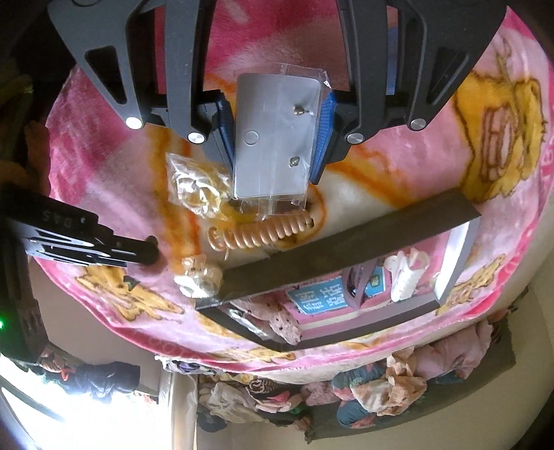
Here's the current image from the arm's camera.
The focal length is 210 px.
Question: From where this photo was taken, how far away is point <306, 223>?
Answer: Approximately 152 mm.

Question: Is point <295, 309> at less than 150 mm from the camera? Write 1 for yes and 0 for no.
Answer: 0

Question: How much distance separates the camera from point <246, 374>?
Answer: Approximately 1355 mm.

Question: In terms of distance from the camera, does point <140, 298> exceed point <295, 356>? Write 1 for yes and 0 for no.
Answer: 0

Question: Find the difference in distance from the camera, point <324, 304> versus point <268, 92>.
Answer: Approximately 197 mm.

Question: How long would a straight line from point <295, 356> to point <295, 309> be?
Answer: Approximately 314 mm.

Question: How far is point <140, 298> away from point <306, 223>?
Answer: Approximately 285 mm.

